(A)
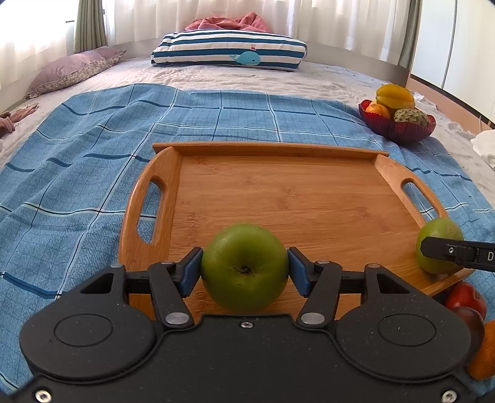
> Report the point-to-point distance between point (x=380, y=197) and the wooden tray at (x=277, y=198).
0.145 m
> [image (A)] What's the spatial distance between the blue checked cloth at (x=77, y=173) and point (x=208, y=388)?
About 0.317 m.
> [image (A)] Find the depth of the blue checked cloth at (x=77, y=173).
Its depth is about 0.251 m.
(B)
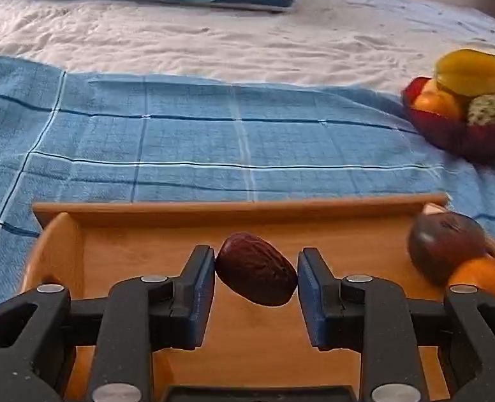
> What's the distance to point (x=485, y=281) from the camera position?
The camera is 0.289 m from point (x=485, y=281).
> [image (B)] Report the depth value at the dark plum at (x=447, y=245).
Somewhere near 0.336 m.
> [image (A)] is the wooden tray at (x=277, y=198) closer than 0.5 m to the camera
Yes
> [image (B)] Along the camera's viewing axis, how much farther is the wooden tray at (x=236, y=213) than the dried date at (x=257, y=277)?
0.235 m, approximately.
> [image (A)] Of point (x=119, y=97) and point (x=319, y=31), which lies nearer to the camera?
Point (x=119, y=97) is nearer.
